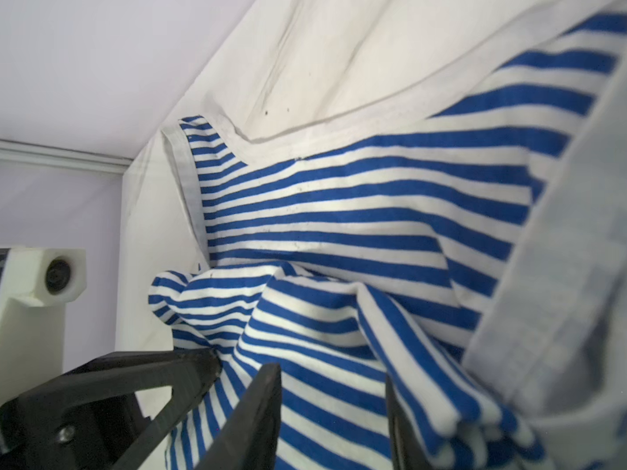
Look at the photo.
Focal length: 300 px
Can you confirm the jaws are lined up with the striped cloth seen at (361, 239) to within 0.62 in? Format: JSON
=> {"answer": false}
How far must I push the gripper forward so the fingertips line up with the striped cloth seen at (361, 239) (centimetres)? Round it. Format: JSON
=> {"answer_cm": 4}
